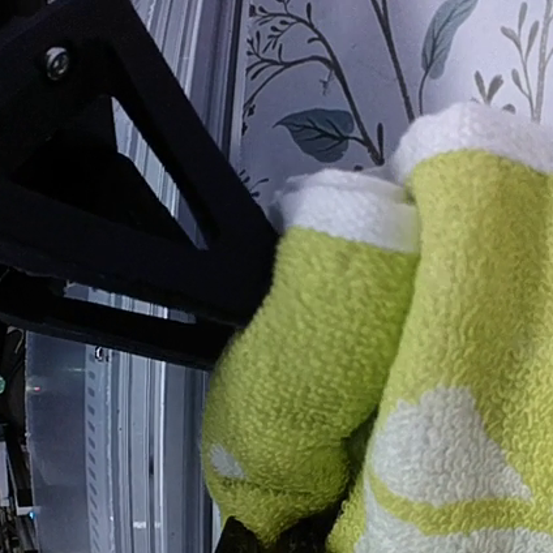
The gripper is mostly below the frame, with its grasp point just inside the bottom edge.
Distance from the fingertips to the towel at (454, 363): 6.2 centimeters.
